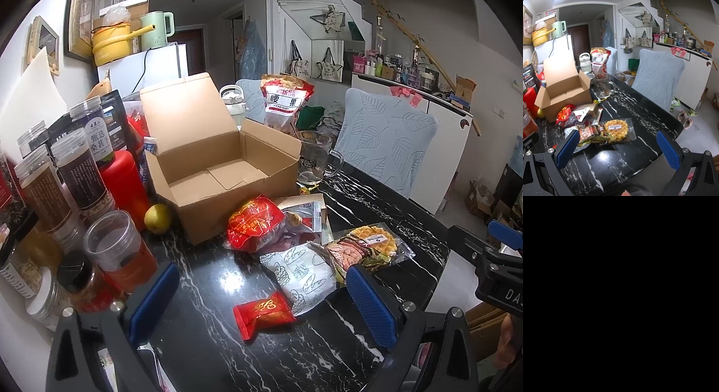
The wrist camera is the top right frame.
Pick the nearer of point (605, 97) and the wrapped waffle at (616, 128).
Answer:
wrapped waffle at (616, 128)
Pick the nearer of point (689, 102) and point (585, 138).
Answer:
point (585, 138)
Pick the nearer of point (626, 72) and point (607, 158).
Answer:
point (607, 158)
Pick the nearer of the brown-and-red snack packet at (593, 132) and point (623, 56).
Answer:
brown-and-red snack packet at (593, 132)
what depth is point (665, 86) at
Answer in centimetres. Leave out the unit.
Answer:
67
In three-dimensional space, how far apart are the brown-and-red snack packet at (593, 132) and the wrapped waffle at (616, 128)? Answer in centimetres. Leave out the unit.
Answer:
8
